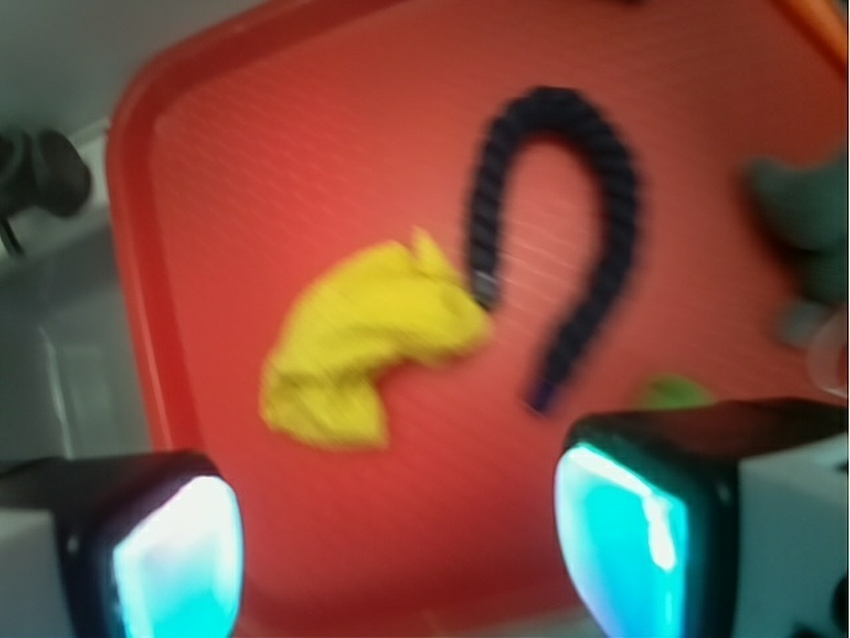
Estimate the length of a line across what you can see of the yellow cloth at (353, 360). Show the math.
True size ≈ 10.8 cm
Edge pixels: (287, 431), (447, 260)
Size in pixels = √((447 - 287)² + (431 - 260)²) = 234 px
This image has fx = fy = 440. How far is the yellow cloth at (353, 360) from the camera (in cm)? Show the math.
Depth = focal length · true size / size in pixels = 440 · 10.8 / 234 = 20.3 cm
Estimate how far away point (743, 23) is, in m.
0.19
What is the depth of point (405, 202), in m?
0.21
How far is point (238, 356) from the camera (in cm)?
21.8
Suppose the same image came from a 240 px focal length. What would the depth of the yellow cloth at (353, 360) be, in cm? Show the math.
Depth = focal length · true size / size in pixels = 240 · 10.8 / 234 = 11.1 cm
